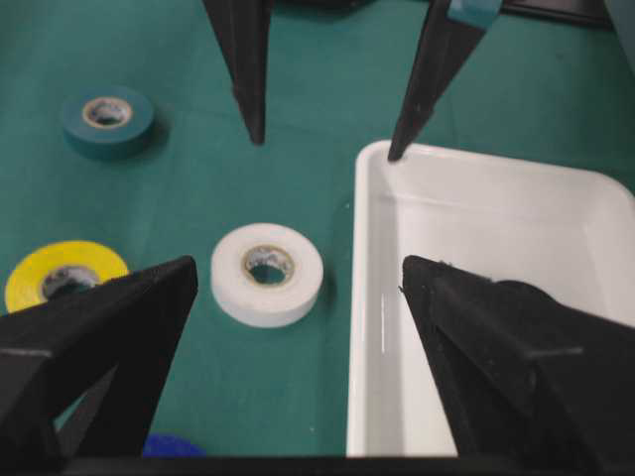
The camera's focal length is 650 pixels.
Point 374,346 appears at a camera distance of 16.3 inches.
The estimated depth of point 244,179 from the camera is 20.1 inches.
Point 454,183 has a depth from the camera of 20.4 inches.
